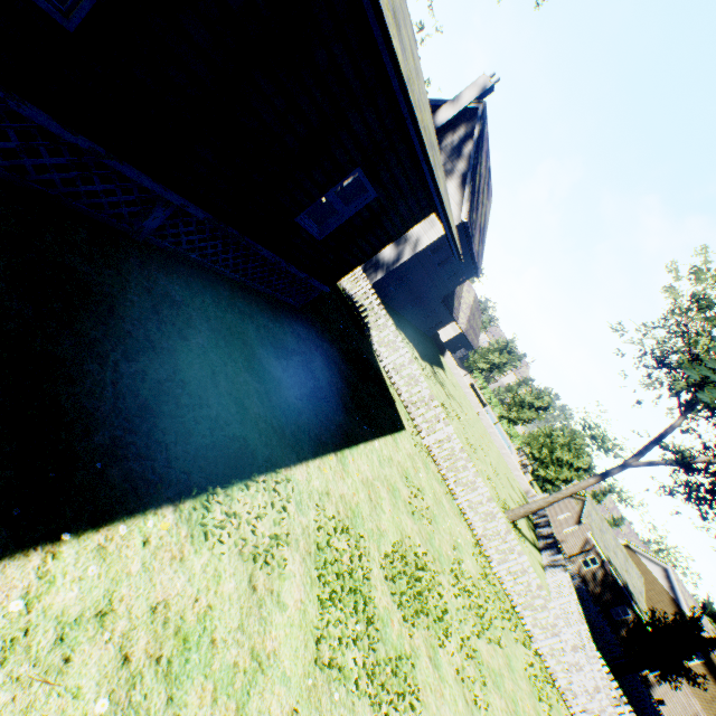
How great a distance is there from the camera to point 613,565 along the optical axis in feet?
122

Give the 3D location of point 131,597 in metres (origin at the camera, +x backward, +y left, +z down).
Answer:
(-3.15, 1.99, 2.11)

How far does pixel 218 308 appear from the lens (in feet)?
22.5

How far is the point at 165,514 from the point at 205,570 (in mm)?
745

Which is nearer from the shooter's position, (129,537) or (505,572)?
(129,537)

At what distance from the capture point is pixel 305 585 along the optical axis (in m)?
4.94

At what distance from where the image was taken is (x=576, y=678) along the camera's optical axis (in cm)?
1148

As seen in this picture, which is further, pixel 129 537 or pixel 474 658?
pixel 474 658

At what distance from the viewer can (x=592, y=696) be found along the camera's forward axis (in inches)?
444

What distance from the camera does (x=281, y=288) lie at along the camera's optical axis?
9.26 meters

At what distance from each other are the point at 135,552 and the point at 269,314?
19.4 ft

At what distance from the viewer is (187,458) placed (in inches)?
172

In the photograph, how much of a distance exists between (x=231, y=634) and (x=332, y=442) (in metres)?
4.31

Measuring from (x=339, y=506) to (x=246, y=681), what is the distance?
3.24m

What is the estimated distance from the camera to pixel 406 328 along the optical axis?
28.4 meters

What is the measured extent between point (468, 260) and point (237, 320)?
23.0 m

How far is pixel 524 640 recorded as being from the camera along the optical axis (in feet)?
37.4

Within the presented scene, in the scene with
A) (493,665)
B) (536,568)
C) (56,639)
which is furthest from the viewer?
(536,568)

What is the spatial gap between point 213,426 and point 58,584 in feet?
7.71

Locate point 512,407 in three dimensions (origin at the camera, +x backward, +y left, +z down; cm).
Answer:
(-3969, -1718, 552)

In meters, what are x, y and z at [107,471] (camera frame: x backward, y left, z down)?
(-3.55, 2.48, 1.13)

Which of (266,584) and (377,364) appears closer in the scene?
(266,584)

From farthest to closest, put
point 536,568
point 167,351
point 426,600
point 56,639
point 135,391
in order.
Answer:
point 536,568, point 426,600, point 167,351, point 135,391, point 56,639
